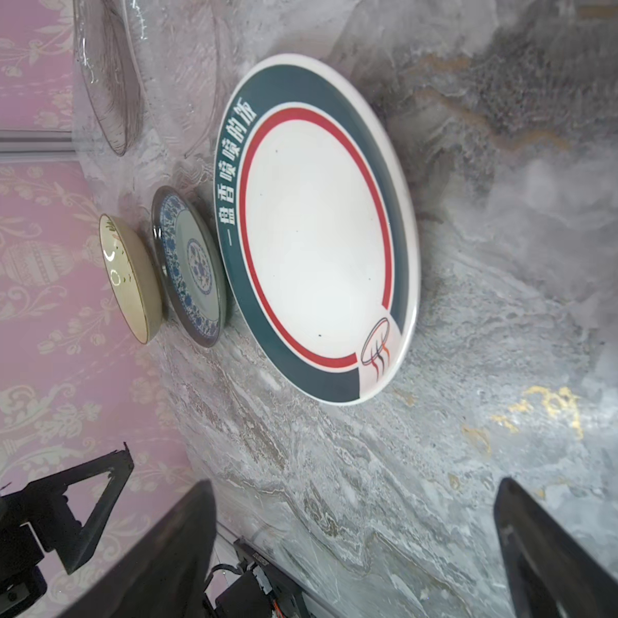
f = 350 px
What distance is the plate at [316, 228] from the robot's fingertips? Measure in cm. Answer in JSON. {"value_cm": 14.2}
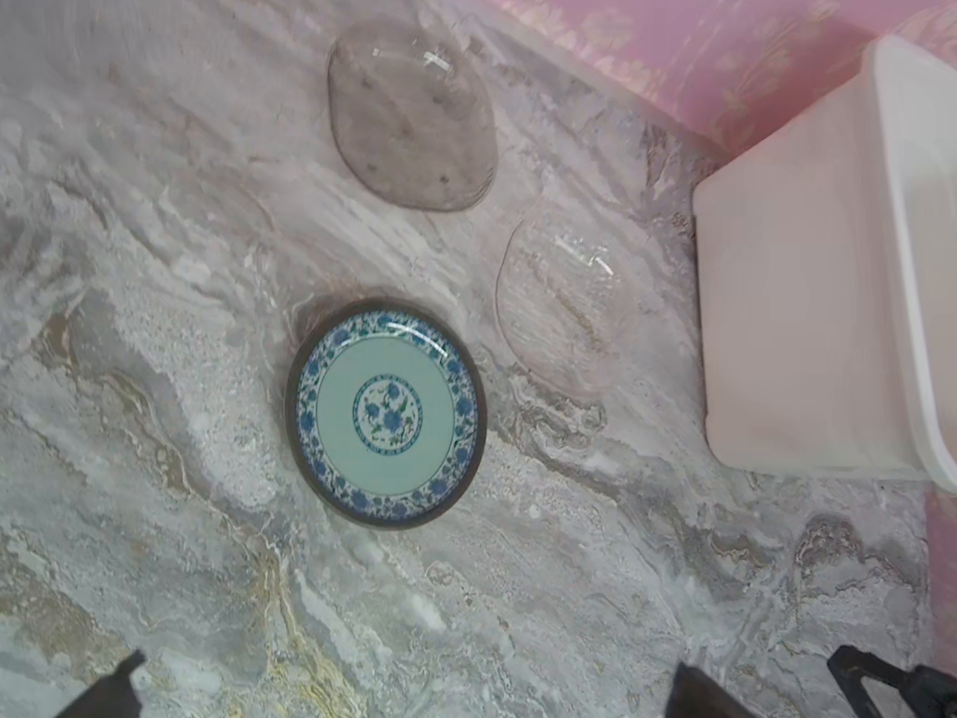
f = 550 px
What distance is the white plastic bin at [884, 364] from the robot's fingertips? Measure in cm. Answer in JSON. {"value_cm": 44.9}
